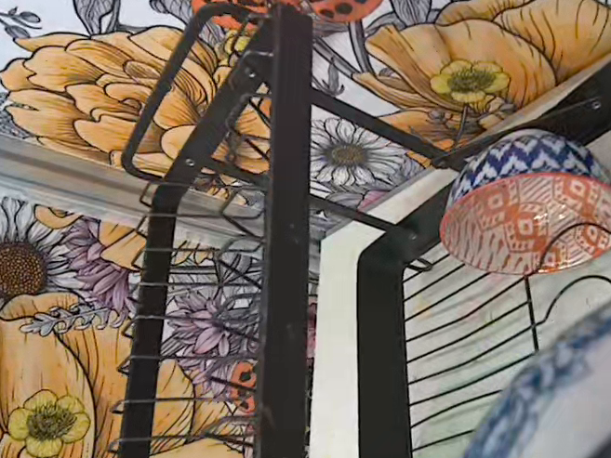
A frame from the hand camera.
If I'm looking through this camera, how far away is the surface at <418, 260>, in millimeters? approx. 549 mm
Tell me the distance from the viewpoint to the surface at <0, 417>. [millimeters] approx. 633 mm
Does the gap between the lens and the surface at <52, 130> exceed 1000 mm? no
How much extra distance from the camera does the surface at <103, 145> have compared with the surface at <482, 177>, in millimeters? approx. 336 mm
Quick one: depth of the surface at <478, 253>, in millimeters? approx. 400 mm
